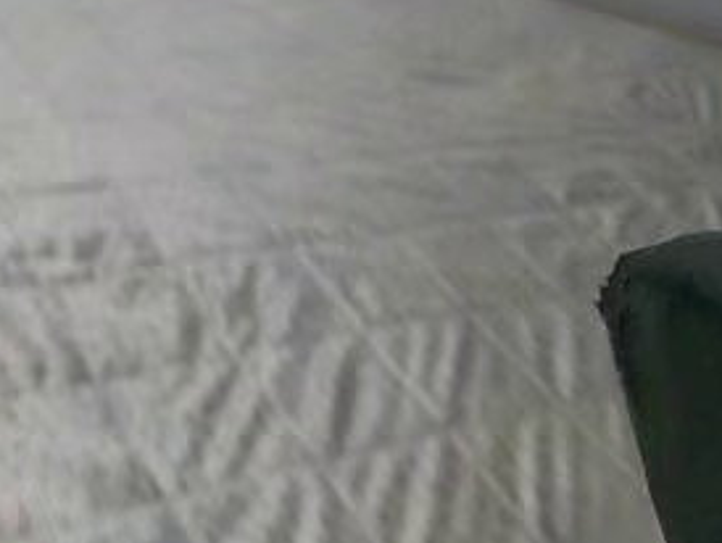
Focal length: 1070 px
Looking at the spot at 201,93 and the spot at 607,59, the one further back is the spot at 607,59.
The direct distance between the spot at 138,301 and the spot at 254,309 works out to 79 mm.
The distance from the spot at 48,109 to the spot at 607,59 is 643 mm.
